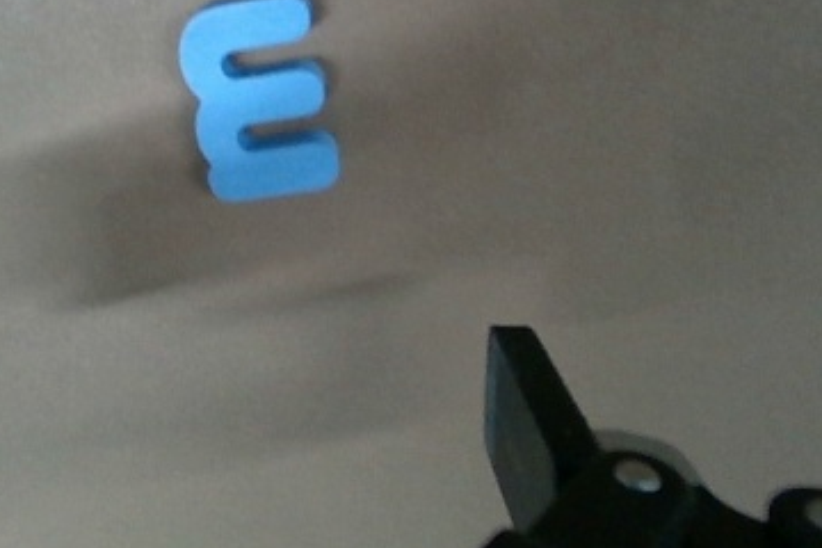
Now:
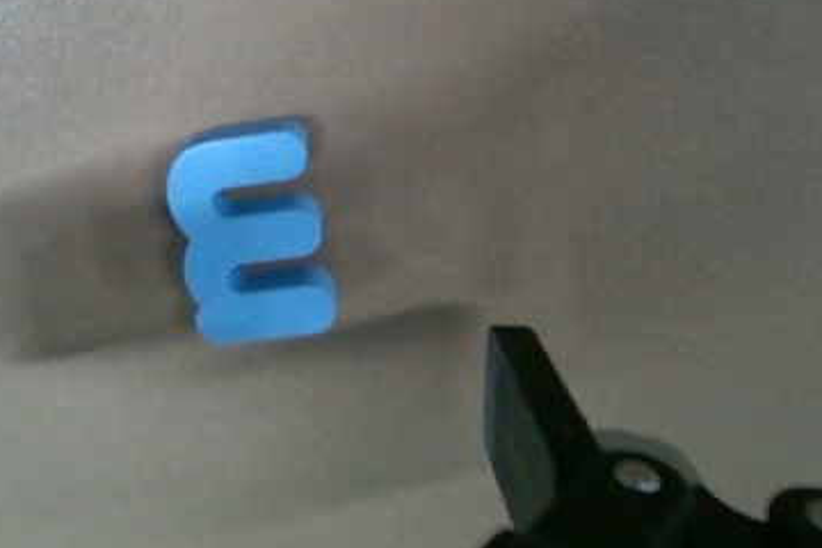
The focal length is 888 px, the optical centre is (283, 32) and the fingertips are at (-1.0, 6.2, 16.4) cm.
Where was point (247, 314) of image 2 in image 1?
[257, 171]
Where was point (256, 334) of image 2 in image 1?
[266, 190]
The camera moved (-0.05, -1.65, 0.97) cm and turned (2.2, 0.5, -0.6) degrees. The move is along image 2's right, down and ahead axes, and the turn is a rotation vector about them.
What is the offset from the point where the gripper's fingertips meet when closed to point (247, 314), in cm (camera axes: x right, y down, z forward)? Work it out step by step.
In image 1: (257, 171)
Lens distortion: small
With the camera's turn undone = (257, 171) rotated by (-2.2, -0.5, 0.6) degrees = (247, 206)
Disparity in y = 206 − 314 = -108 px
Pixels from centre = 206 − 32 = 174 px
Depth = (focal length × move down − pixels from centre × move ahead) / disparity = (888 × (-1.65) − 174 × 0.97) / (-108) = (-1465.2 − 168.78) / (-108) = -1633.98 / (-108) = 15.1 cm
Right of the camera = (x − centre x) × depth / focal length = (247 − 283) × 15.1 / 888 = -0.6 cm
Down from the camera = (y − centre y) × depth / focal length = (314 − 32) × 15.1 / 888 = 4.8 cm
From the fingertips = (right, down, depth) − fingertips = (-0.6, 4.8, 15.1) − (-1.0, 6.2, 16.4) = (0.4, -1.4, -1.3) cm
Is that point where the fingertips would close? maybe
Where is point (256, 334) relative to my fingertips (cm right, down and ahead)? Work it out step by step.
In image 1: (266, 190)
Lens distortion: small
With the camera's turn undone = (266, 190) rotated by (-2.2, -0.5, 0.6) degrees = (256, 225)
Disparity in y = 225 − 334 = -109 px
Pixels from centre = 225 − 32 = 193 px
Depth = (focal length × move down − pixels from centre × move ahead) / disparity = (888 × (-1.65) − 193 × 0.97) / (-109) = (-1465.2 − 187.21) / (-109) = -1652.41 / (-109) = 15.2 cm
Right of the camera = (x − centre x) × depth / focal length = (256 − 283) × 15.2 / 888 = -0.5 cm
Down from the camera = (y − centre y) × depth / focal length = (334 − 32) × 15.2 / 888 = 5.2 cm
From the fingertips = (right, down, depth) − fingertips = (-0.5, 5.2, 15.2) − (-1.0, 6.2, 16.4) = (0.5, -1.0, -1.2) cm
Is that point where the fingertips would close? maybe
